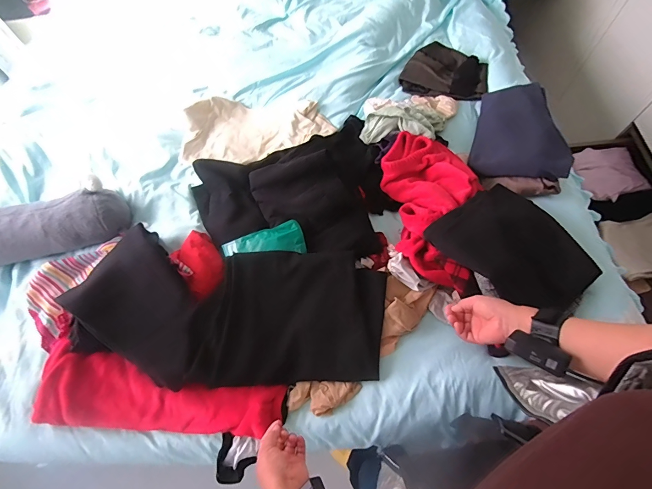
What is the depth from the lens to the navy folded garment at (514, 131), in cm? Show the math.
Edges: (468, 159), (573, 159)
Real span across the view ≈ 28.9 cm
Span in pixels = 573 - 468 = 105 px
Focal length ≈ 350 px
Depth = focal length × real span / span in pixels = 350 × 28.9 / 105 = 96.3 cm
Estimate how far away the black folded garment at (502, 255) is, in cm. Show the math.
Edges: (453, 209), (575, 304)
Real span across the view ≈ 34.2 cm
Span in pixels = √((575 - 453)² + (304 - 209)²) = 155 px
Depth = focal length × real span / span in pixels = 350 × 34.2 / 155 = 77.2 cm
